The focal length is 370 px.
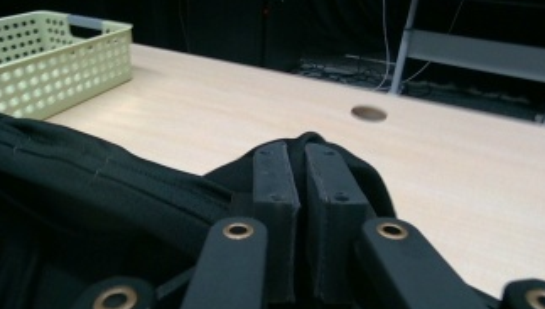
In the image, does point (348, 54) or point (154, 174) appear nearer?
point (154, 174)

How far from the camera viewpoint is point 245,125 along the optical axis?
46.6 centimetres

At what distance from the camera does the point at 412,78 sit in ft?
7.360

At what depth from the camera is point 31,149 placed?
0.158 m

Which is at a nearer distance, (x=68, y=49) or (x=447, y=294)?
(x=447, y=294)

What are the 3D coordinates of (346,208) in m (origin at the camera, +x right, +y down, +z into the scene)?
(0.016, 0.011, 0.078)

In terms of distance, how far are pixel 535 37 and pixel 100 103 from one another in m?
2.095

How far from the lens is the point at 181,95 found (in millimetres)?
535

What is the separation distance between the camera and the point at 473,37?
1.917m

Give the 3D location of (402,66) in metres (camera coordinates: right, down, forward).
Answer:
(0.726, -0.491, 2.060)

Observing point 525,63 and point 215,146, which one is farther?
point 525,63

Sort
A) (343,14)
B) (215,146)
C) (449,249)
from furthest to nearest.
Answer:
(343,14)
(215,146)
(449,249)

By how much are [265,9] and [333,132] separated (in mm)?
1459

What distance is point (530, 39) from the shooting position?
1.836 metres

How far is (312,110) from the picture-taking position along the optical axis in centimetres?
51.3

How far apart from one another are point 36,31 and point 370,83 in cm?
188.3

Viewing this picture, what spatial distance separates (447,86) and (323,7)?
916 mm

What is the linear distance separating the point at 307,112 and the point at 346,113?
54mm

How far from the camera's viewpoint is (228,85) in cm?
57.1

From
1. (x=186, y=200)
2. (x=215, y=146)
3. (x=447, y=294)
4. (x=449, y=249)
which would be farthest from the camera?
(x=215, y=146)

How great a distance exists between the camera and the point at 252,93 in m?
0.551

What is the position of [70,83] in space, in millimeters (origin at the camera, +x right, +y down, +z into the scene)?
(-267, -93, 473)

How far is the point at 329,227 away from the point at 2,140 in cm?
16.0
